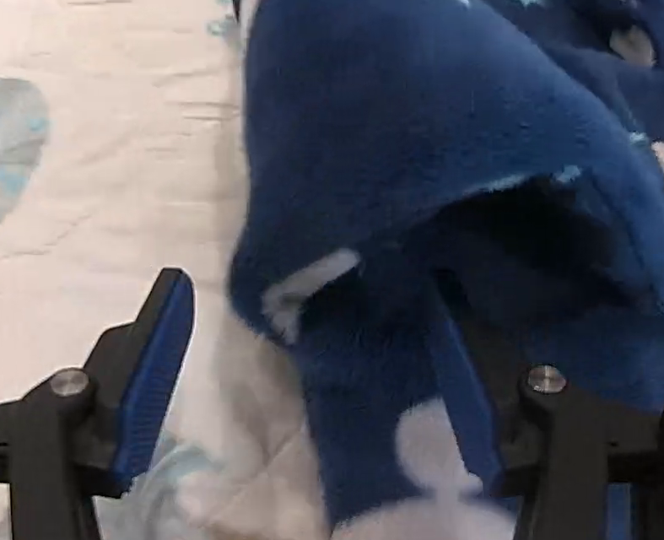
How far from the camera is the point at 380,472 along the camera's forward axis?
121mm

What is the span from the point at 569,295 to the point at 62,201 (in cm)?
17.4

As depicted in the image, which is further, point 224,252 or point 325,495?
point 224,252

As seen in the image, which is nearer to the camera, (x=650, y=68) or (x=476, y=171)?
(x=476, y=171)

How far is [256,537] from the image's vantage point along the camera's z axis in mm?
125

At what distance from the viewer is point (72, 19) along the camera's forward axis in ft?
0.722

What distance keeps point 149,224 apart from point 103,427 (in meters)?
0.106

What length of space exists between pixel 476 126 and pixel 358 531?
0.312 feet

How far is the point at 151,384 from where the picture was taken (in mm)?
85

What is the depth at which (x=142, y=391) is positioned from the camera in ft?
0.266

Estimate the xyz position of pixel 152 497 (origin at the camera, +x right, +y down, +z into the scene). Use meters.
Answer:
(-0.047, 0.064, 0.127)

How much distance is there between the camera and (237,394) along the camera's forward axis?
0.143 m

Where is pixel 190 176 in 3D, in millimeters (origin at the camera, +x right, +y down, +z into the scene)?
(-50, -32, 178)

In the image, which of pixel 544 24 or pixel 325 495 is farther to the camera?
pixel 544 24

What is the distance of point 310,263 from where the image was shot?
10.6 centimetres

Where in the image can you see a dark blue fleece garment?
(454, 92)

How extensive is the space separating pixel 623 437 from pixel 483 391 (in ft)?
0.083

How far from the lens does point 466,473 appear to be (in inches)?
4.83
